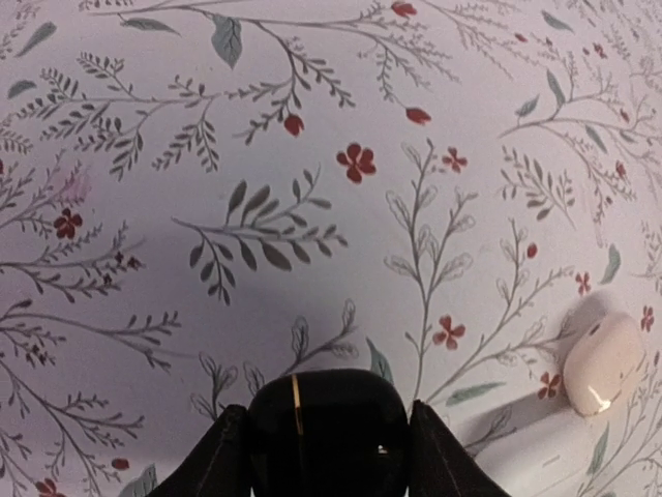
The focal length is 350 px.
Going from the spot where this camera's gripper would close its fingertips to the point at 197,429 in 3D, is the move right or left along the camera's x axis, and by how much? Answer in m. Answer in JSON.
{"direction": "left", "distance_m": 0.050}

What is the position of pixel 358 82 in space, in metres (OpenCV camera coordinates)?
(0.014, -0.075, 0.151)

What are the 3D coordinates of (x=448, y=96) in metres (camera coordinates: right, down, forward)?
(0.059, -0.072, 0.156)

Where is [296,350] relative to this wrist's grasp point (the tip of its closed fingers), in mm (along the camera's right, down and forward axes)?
(-12, -13, 32)

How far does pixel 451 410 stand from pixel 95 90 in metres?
0.218

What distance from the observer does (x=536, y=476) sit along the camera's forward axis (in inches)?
4.02

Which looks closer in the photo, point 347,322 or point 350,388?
point 350,388

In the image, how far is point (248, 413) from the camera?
3.17 inches

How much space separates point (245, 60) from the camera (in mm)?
147

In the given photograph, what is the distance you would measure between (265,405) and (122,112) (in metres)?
0.139

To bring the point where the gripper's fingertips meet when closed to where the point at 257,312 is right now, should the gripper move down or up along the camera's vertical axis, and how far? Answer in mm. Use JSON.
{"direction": "up", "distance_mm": 27}

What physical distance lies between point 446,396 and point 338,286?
0.063m

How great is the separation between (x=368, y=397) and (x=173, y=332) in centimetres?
8.1

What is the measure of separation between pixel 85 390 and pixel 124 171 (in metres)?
0.093

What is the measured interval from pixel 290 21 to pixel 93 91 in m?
0.105

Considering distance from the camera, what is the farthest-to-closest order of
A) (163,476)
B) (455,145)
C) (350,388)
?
1. (455,145)
2. (163,476)
3. (350,388)

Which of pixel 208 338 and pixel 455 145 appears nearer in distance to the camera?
pixel 208 338

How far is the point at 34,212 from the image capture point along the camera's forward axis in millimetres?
122

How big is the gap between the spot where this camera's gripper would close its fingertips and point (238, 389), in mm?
43

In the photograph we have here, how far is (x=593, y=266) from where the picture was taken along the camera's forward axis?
149mm

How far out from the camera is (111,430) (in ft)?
0.360

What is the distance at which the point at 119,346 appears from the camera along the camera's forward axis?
11.7 cm

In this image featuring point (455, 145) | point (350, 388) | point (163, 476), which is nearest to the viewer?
point (350, 388)

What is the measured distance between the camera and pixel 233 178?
0.445ft

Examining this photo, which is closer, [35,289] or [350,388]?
[350,388]

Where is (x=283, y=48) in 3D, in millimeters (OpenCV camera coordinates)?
(-21, -94, 151)

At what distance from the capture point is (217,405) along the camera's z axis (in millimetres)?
118
